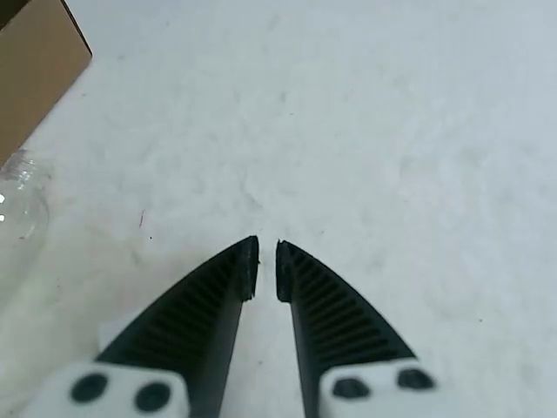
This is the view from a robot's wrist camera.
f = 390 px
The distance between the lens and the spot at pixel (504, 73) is 240 mm.
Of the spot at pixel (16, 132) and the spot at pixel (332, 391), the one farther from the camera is the spot at pixel (16, 132).
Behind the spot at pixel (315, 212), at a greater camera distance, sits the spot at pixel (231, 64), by 54 mm.
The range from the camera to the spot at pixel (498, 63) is 245 mm.
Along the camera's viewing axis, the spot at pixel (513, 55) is 248 mm out.
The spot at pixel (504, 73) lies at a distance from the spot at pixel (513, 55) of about 19 mm.
